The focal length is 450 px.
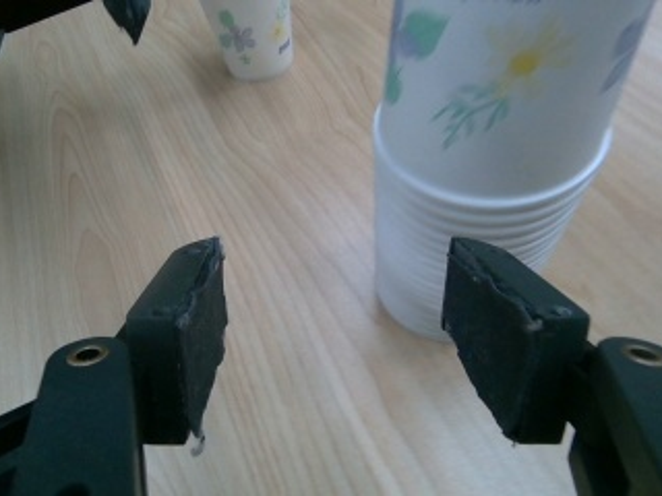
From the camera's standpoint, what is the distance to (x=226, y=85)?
1.152 ft

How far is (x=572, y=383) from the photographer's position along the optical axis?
0.073 metres

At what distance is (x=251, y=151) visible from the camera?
0.305 metres

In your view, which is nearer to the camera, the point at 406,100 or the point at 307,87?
the point at 406,100

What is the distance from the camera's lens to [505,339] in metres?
0.079

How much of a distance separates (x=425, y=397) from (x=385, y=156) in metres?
0.114

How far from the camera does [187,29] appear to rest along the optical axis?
40.6 cm

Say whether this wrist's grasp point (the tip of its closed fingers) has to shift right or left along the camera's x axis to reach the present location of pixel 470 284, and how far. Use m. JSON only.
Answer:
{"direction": "right", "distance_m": 0.026}

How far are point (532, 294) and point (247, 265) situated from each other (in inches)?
7.60

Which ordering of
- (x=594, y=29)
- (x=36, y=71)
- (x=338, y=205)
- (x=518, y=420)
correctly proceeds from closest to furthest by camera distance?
(x=518, y=420) → (x=594, y=29) → (x=338, y=205) → (x=36, y=71)

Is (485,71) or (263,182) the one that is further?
(263,182)

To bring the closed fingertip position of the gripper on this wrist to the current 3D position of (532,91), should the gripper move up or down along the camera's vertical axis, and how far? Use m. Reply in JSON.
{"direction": "up", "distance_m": 0.043}

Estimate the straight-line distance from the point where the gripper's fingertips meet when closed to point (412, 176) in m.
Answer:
0.046

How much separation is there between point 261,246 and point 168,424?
191mm

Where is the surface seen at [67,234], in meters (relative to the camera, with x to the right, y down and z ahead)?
(-0.171, -0.009, 0.280)

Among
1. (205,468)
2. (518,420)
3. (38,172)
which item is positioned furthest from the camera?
(38,172)

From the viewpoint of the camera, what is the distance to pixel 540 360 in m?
0.072

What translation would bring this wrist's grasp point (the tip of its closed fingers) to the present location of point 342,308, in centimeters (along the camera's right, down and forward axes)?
(0.5, 2.5, 12.0)

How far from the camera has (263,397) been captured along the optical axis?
0.688 ft

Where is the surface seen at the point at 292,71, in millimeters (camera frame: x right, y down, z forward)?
(-30, -139, 352)

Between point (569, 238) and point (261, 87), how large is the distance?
0.776ft

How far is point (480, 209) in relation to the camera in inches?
5.38

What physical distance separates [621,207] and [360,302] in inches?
5.89

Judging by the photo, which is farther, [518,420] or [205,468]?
[205,468]

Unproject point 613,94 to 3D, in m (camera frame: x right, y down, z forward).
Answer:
(0.071, -0.039, 0.119)

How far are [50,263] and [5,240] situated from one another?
47 millimetres

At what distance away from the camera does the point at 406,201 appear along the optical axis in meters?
0.149
